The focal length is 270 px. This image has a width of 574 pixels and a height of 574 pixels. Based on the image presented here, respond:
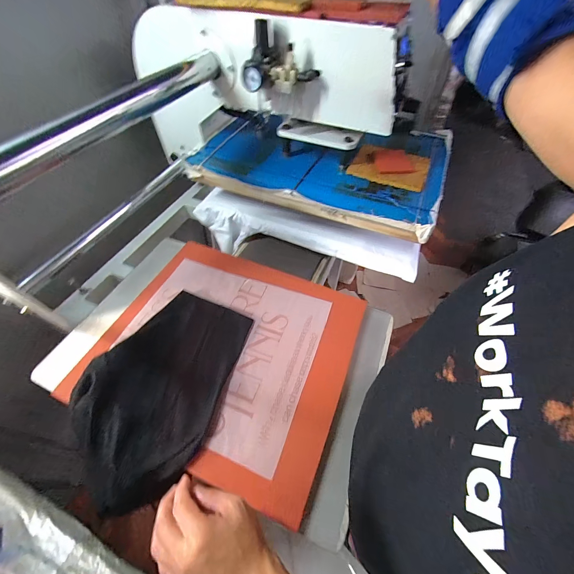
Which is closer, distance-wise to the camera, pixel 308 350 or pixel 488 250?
pixel 308 350

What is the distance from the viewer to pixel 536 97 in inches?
10.77

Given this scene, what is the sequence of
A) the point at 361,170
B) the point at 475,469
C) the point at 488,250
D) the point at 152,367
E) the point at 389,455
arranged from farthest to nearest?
the point at 488,250
the point at 361,170
the point at 152,367
the point at 389,455
the point at 475,469

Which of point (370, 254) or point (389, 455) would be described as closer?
point (389, 455)

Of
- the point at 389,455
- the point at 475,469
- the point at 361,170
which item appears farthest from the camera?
the point at 361,170

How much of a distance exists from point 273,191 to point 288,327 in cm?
32.2

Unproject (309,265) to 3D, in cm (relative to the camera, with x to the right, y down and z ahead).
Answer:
(6.5, -6.3, 78.5)

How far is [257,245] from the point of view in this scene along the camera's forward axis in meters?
0.792

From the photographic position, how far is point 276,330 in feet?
1.733

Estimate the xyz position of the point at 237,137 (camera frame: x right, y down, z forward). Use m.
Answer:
(-0.136, -0.415, 0.740)

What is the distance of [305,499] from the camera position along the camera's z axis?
1.248ft

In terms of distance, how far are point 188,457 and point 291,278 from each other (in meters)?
0.375

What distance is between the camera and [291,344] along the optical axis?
0.511m

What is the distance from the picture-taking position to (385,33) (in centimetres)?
43.6

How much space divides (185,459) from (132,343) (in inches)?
8.42

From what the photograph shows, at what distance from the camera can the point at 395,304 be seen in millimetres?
1714

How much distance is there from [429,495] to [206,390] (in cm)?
35.2

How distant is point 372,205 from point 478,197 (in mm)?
1725

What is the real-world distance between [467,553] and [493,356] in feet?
0.401

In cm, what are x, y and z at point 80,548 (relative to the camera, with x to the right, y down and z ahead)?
(-35.0, 44.4, 45.3)

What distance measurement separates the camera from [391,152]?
2.157 ft

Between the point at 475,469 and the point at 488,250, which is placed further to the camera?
the point at 488,250

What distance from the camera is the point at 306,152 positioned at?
2.241 feet
